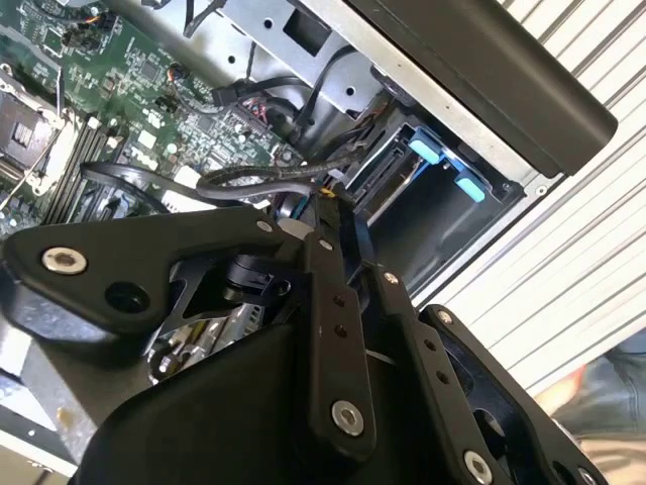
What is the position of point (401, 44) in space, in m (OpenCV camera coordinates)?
(0.034, -0.083, 0.167)

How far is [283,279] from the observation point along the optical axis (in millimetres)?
106

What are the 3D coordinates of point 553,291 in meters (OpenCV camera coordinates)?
(0.236, 0.051, 0.404)

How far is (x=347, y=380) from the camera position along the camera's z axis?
7.1cm

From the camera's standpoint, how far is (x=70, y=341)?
2.47 inches

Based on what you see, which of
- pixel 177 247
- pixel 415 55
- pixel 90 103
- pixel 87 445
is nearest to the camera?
pixel 87 445

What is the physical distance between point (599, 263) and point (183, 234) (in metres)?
0.424

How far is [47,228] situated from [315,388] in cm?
5.5

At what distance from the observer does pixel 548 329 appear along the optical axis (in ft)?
1.399

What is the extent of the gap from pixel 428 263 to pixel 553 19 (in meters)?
0.219

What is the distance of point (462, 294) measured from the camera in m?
0.417

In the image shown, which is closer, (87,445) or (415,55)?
(87,445)

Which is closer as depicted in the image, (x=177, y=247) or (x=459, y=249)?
(x=177, y=247)

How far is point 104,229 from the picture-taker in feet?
0.256

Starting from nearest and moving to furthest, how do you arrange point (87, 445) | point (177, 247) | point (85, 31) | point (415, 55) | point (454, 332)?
point (87, 445) < point (177, 247) < point (454, 332) < point (415, 55) < point (85, 31)

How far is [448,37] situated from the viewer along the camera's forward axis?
163 mm

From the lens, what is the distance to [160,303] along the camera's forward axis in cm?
7.0

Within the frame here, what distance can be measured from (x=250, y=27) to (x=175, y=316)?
201mm

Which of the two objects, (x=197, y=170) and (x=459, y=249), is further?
(x=197, y=170)

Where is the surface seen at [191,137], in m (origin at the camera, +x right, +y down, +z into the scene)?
(-0.114, -0.091, 0.348)

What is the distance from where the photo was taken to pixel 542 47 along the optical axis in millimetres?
169

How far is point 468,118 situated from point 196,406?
165 mm

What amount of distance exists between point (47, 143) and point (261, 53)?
0.705 ft
